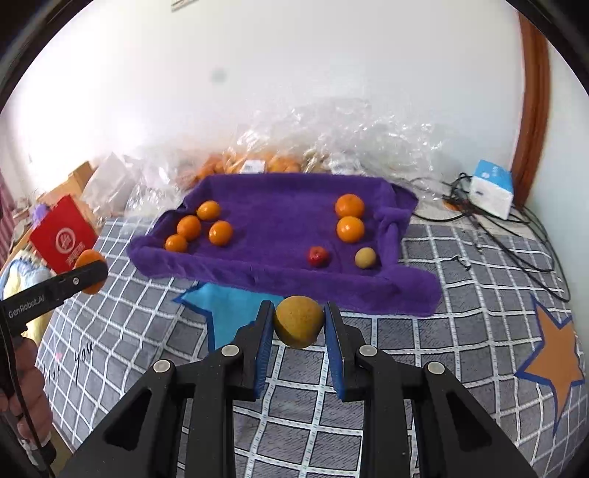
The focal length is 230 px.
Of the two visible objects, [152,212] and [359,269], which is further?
[152,212]

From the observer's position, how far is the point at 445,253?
24.9 centimetres

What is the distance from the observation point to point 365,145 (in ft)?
1.239

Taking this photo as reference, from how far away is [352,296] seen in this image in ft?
0.691

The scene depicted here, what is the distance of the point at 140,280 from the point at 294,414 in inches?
10.84

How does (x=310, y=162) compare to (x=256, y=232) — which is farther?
(x=310, y=162)

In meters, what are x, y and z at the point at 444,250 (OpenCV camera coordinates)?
(0.190, 0.000, 0.253)

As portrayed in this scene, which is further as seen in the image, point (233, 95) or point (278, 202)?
point (233, 95)

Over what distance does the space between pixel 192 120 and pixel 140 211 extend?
0.277 m

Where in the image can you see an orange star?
(560, 353)

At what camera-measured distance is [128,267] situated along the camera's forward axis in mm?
298

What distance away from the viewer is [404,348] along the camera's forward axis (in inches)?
7.12

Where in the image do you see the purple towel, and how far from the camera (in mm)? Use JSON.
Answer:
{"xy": [280, 206], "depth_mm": 356}

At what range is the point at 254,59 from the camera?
1.164ft

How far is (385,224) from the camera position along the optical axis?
25.7cm

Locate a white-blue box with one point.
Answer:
(493, 188)

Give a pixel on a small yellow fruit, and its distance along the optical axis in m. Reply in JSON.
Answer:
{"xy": [365, 257], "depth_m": 0.240}

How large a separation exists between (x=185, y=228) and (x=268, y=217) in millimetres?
127

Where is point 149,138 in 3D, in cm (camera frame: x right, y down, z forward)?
(-45.8, -34.6, 52.4)

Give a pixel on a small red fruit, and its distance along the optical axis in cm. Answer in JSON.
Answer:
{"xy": [317, 256], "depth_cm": 25.0}

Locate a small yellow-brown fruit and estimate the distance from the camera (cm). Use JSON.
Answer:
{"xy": [299, 322], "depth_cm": 10.5}

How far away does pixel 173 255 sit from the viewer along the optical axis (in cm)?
25.3

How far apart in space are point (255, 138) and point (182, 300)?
1.170 ft
